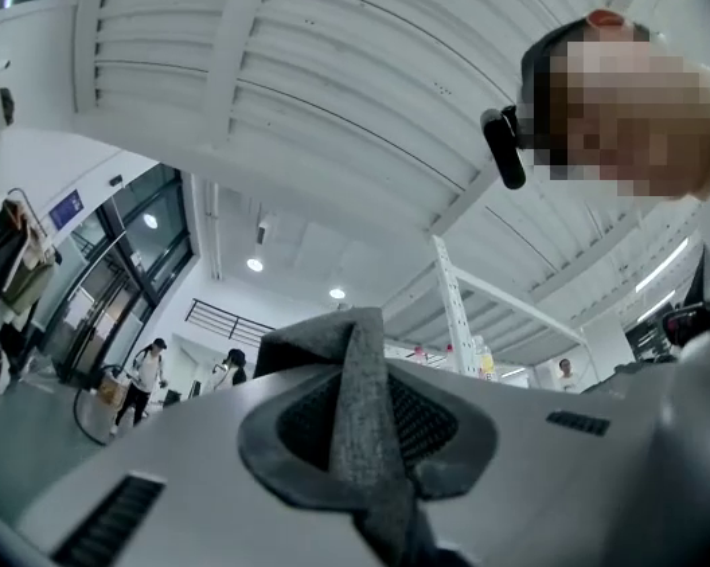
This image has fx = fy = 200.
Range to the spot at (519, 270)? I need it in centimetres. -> 203.1 cm.
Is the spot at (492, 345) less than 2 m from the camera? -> Yes.
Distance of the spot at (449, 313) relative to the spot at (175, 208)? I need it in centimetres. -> 569.6 cm.
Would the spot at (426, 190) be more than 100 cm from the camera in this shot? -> Yes.
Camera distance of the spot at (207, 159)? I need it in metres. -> 1.095 m.
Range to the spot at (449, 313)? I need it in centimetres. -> 50.6 cm.
